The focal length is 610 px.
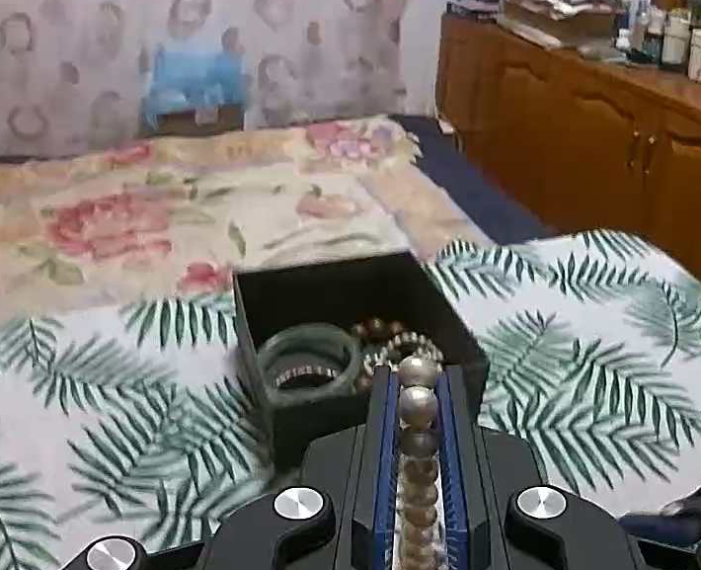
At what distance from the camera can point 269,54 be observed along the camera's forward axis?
2.104 meters

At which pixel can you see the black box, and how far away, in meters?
(361, 273), 0.427 meters

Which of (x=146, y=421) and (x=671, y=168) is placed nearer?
(x=146, y=421)

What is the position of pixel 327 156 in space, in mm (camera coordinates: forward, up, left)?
(1476, 315, 60)

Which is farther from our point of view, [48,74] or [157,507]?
[48,74]

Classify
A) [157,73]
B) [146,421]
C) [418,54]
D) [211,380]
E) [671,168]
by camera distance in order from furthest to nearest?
[418,54], [157,73], [671,168], [211,380], [146,421]

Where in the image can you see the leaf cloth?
(75, 432)

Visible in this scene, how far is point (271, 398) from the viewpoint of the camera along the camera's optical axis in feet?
1.007

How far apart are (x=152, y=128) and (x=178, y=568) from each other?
6.788ft

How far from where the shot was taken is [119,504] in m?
0.309

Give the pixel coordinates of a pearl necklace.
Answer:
(421, 511)

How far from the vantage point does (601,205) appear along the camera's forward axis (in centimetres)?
165.4

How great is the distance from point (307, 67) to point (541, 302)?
190.2 cm

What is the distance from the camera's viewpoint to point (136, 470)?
0.329 meters

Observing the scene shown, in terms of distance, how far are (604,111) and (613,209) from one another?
28.6cm

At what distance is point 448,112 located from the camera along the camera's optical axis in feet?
7.792

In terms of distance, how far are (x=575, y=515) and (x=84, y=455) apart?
331 millimetres

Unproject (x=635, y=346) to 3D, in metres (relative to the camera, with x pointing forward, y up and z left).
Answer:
(0.436, -0.051, -0.220)

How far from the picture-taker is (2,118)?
1.853m

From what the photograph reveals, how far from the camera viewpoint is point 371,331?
1.403 ft
